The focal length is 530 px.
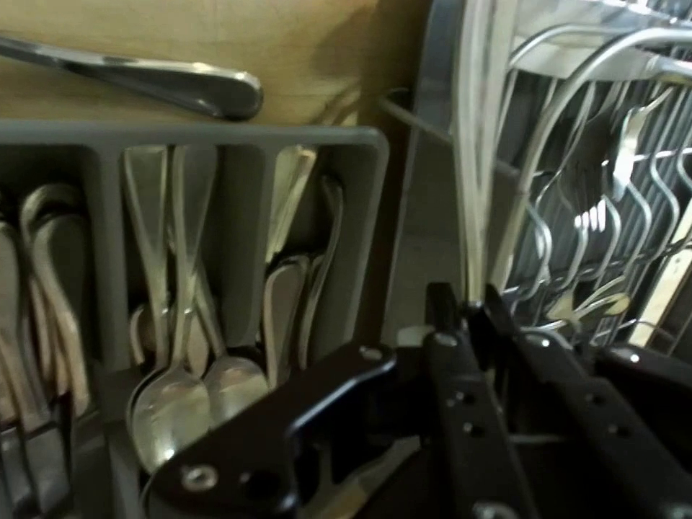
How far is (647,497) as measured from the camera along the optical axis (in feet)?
0.232

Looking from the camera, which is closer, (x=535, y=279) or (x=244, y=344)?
(x=244, y=344)

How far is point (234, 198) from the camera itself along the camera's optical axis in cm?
25.6

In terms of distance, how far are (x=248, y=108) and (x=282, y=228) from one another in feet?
0.216

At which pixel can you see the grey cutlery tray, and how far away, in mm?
(243,134), 211 mm

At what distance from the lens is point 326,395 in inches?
4.11

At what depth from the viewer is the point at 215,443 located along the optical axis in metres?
0.092

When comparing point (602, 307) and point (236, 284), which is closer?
point (236, 284)

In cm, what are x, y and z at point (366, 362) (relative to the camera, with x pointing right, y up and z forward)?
(0.5, -2.3, 11.6)

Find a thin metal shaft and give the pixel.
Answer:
(477, 143)

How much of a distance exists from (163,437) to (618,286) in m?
0.354

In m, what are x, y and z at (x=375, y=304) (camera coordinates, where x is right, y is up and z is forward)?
(0.017, -0.027, 0.313)

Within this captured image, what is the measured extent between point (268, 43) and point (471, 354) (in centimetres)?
18.1

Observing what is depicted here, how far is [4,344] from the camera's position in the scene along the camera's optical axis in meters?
0.235

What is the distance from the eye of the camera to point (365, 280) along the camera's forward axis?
30.4 centimetres

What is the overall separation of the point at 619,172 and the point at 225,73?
0.221 meters

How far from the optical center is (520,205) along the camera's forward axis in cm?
19.4

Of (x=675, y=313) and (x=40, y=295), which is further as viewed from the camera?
(x=675, y=313)

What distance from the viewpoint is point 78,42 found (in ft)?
0.681
